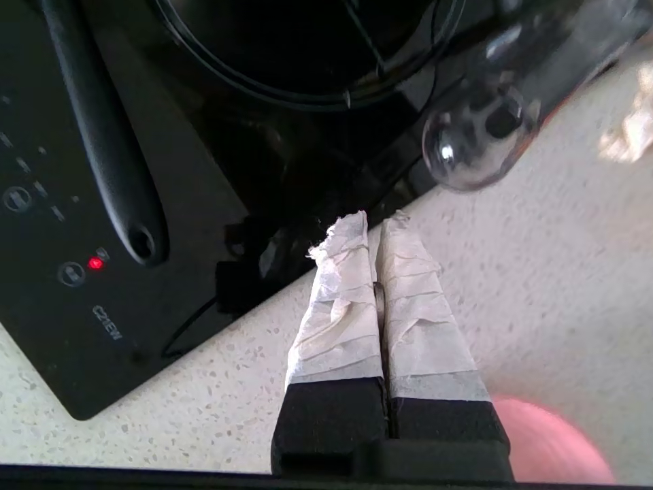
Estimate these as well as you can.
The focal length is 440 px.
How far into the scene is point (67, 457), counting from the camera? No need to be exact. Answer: 237 millimeters.
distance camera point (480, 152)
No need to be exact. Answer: 162 millimeters.
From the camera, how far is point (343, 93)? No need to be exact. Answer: 260 millimeters.
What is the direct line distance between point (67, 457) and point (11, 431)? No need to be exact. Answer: 32 millimeters.
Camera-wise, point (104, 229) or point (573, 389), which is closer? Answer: Point (104, 229).
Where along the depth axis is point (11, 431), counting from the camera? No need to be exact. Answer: 232 millimeters.
